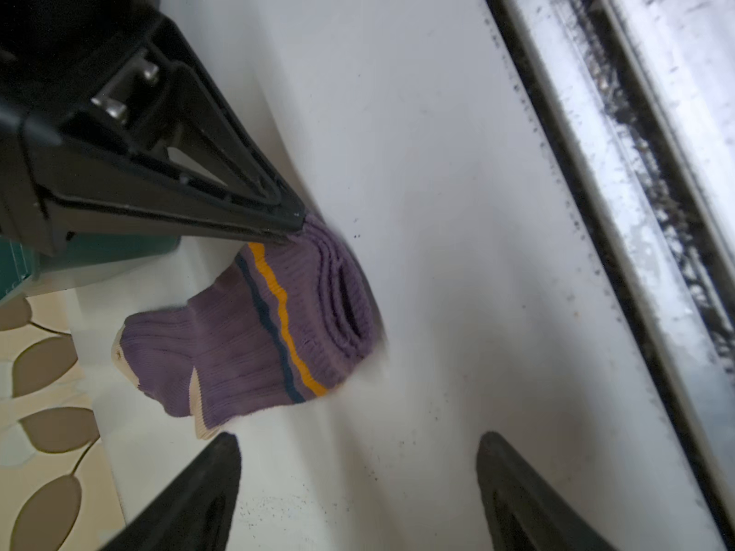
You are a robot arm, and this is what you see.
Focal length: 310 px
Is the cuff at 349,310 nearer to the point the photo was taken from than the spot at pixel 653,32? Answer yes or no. No
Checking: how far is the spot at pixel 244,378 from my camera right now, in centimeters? 19.7
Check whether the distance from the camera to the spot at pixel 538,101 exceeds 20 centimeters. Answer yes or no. No
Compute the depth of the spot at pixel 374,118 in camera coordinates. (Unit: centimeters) 12.8
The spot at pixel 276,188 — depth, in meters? 0.128
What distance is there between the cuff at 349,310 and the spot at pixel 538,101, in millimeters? 98
